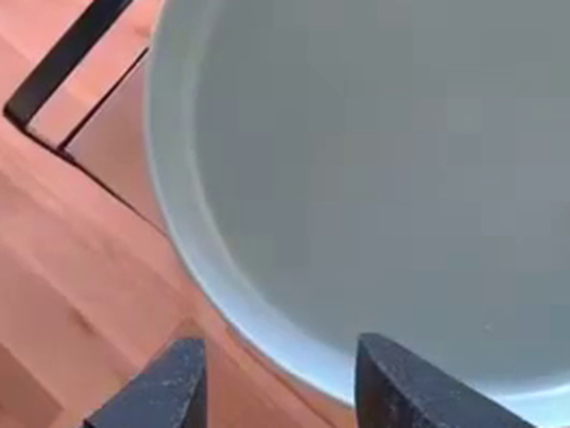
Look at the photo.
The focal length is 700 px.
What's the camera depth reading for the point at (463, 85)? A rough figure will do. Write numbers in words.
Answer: Twenty-two centimetres
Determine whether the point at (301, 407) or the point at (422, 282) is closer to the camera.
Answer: The point at (422, 282)
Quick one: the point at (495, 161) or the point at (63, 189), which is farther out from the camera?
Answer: The point at (63, 189)
